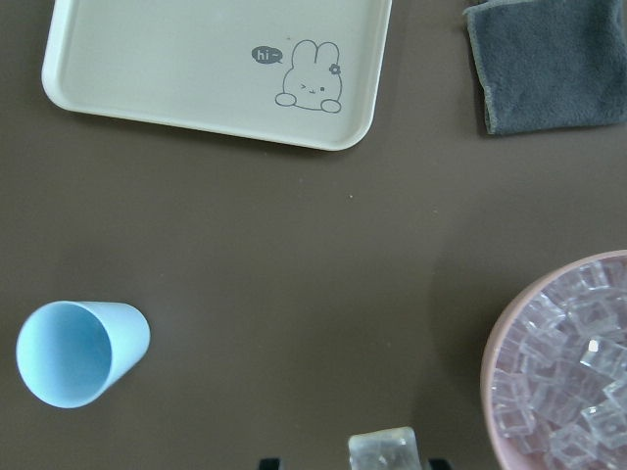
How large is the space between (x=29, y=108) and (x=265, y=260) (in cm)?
26.9

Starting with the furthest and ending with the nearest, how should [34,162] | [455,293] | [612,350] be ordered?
[34,162], [455,293], [612,350]

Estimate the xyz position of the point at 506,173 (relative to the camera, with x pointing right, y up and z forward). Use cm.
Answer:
(16.6, 5.2, 39.1)

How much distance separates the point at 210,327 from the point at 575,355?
0.296 m

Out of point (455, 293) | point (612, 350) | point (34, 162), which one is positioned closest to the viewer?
point (612, 350)

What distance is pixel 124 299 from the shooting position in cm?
41.5

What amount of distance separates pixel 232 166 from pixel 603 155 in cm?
32.2

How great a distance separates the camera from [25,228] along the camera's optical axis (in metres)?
0.425

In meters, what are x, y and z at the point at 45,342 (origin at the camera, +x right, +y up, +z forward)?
(-0.214, -0.087, 0.360)

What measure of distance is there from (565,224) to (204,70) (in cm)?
34.7

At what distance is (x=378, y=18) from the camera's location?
0.401m

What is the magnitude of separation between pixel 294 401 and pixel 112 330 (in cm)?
16.5

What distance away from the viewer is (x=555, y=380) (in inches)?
13.40

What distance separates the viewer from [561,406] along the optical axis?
338 millimetres

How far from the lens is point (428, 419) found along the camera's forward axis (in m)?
0.388

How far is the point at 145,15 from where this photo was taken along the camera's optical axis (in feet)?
1.384

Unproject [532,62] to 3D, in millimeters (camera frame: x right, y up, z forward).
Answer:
(184, 145, 383)

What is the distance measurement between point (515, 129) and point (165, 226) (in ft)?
1.045

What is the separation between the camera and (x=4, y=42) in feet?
1.426

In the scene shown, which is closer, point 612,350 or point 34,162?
point 612,350

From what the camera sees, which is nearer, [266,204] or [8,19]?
[266,204]

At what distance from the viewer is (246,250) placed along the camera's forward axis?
40.7cm

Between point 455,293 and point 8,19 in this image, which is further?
point 8,19
